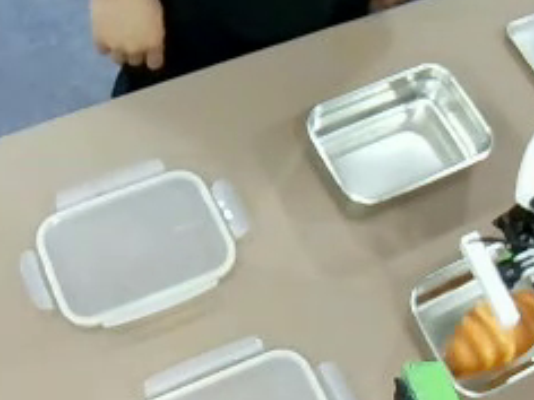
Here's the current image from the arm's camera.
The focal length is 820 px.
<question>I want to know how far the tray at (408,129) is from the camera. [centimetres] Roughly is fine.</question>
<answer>90 cm</answer>
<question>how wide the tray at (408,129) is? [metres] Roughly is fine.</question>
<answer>0.12 m</answer>
